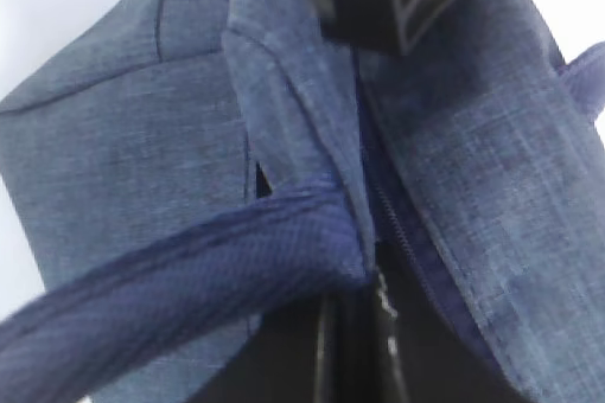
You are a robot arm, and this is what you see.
Quick one: fingertip distance to the bag fabric at (473, 218) (centimeters)? Round it.
Answer:
Approx. 3 cm.
